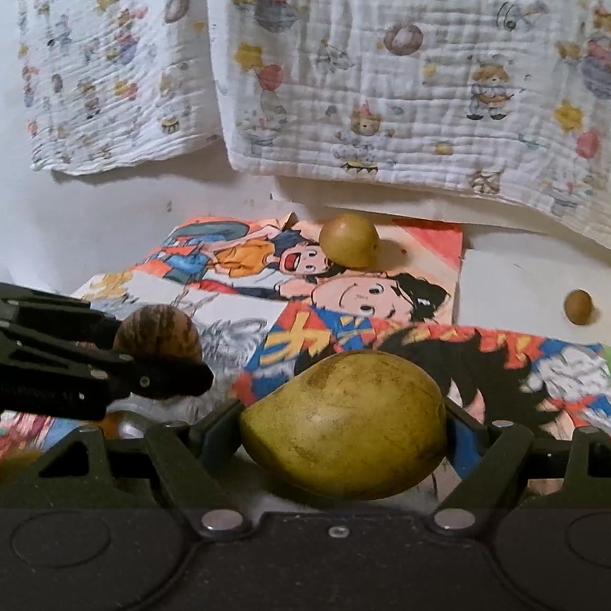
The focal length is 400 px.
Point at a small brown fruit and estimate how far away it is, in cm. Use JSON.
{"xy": [578, 306], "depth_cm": 28.8}
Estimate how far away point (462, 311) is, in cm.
32.6
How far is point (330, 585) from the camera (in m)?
0.042
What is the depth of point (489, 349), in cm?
27.6
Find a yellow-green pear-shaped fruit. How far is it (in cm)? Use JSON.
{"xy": [343, 424], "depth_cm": 10.5}
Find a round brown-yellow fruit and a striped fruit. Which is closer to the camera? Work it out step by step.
Round brown-yellow fruit: at (349, 239), depth ≈ 37.5 cm
Striped fruit: at (158, 334), depth ≈ 17.6 cm
Compare the depths: 17.6 < 37.5
Closer: striped fruit
